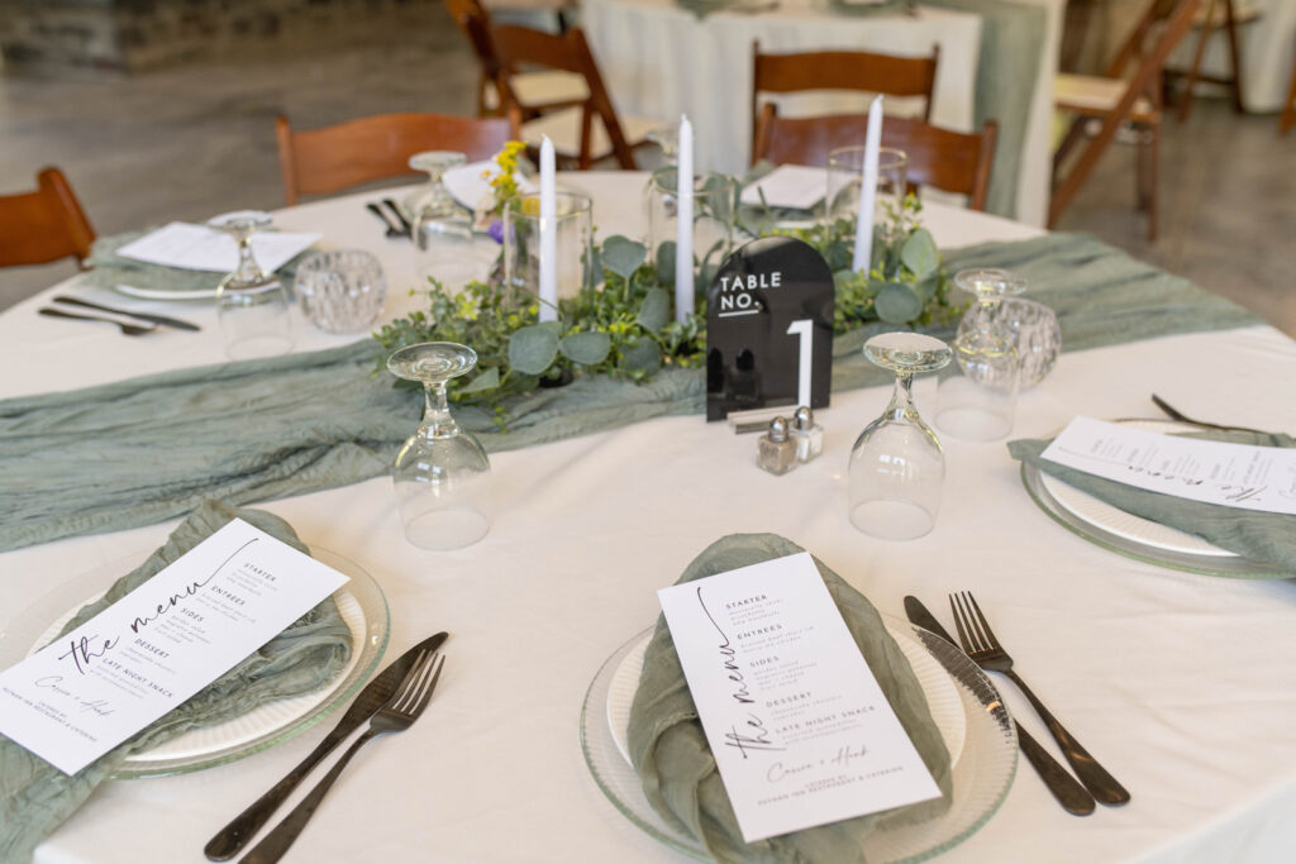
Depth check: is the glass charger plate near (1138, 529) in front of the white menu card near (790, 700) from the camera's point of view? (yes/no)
No

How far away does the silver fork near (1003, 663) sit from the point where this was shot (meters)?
1.1

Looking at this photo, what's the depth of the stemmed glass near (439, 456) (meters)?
1.2

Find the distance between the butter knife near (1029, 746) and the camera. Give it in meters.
1.0

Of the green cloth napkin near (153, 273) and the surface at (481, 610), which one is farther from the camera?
green cloth napkin near (153, 273)

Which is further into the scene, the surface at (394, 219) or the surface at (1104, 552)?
surface at (394, 219)

